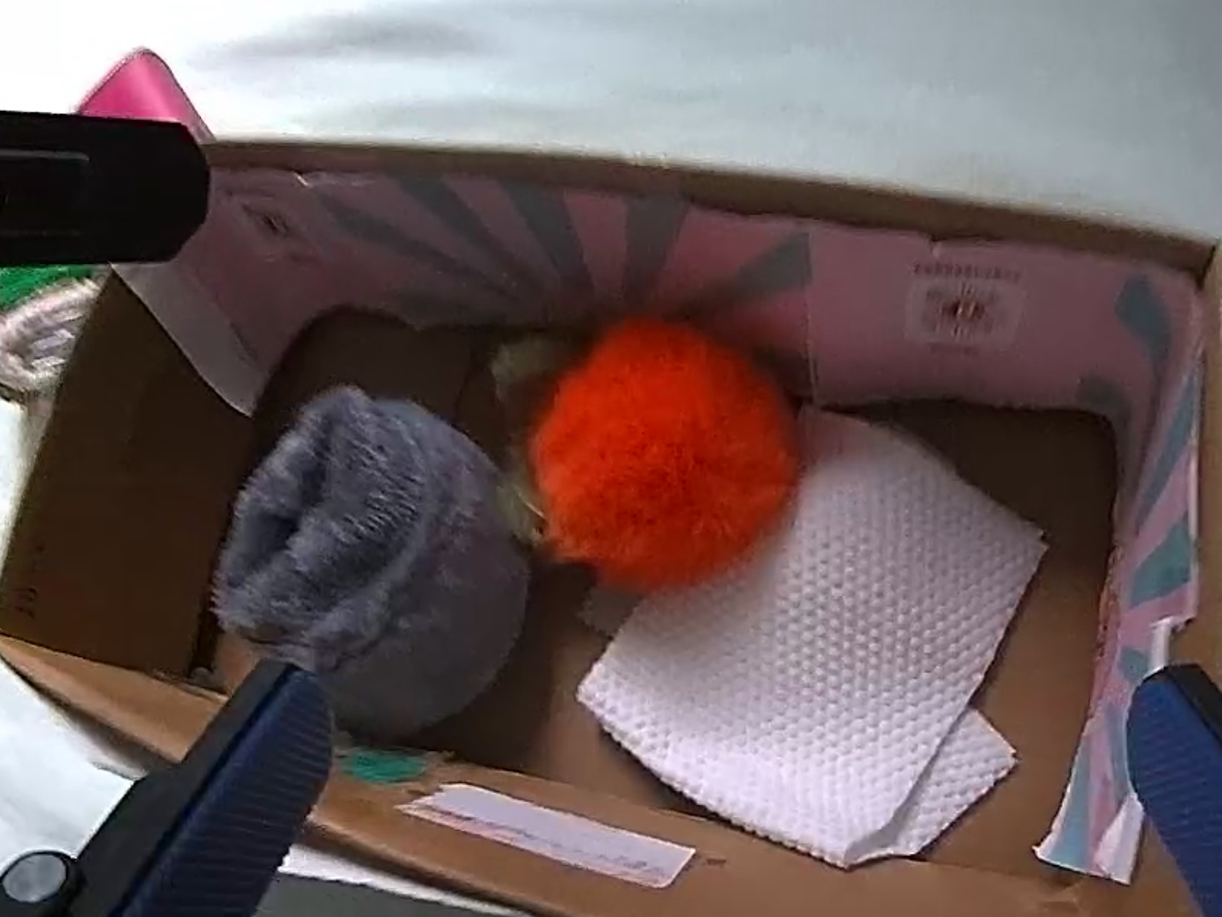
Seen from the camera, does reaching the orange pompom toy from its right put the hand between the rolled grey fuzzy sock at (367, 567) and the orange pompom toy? no
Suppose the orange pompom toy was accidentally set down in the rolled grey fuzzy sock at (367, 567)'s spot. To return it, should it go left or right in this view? right
